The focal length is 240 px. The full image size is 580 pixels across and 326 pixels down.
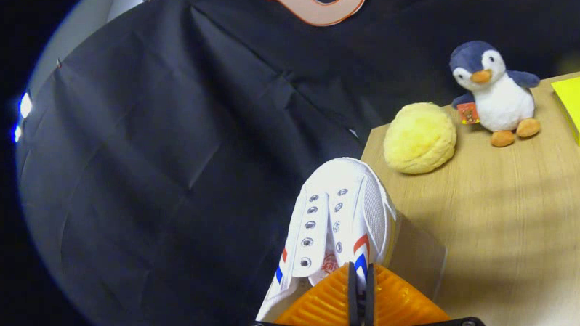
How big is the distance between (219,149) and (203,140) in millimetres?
75

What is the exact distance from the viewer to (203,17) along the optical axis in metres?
0.848

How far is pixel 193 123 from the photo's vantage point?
82.7 centimetres

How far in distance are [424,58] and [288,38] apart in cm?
50.3

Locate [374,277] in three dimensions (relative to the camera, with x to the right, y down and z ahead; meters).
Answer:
(0.042, 0.072, 0.110)

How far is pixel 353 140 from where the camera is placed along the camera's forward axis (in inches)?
38.00

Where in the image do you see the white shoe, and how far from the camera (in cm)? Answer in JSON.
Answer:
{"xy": [335, 222], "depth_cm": 16.2}

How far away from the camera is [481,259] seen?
0.782 feet

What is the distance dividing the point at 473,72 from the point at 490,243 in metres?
0.320

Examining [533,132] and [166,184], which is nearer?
[533,132]

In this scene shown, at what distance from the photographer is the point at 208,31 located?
865 millimetres

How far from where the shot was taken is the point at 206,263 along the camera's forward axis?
0.731 meters

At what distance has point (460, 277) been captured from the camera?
248 mm

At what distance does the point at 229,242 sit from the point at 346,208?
0.733 metres

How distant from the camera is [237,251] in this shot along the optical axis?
78.9cm

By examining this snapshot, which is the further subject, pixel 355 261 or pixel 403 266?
pixel 403 266

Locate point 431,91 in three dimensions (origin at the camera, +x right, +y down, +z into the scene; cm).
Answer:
(44.4, -27.9, 64.6)
